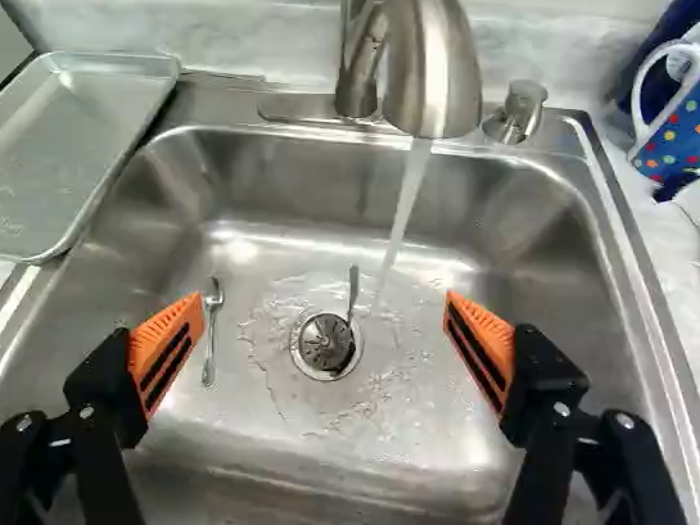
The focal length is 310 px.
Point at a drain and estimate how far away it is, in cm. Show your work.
Pixel: (325, 342)
Edge pixels: (290, 335), (358, 357)
Apparent size = sqrt((358 - 290)**2 + (357 - 335)**2) = 71 px
Physical size ~ 11.1 cm
Distance from the camera = focal length * physical size / apparent size = 310 * 11.1 / 71 = 48.5 cm
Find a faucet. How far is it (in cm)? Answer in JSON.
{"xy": [410, 8], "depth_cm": 15.9}
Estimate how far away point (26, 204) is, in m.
0.34
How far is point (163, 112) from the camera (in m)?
0.42
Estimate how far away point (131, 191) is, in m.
0.37
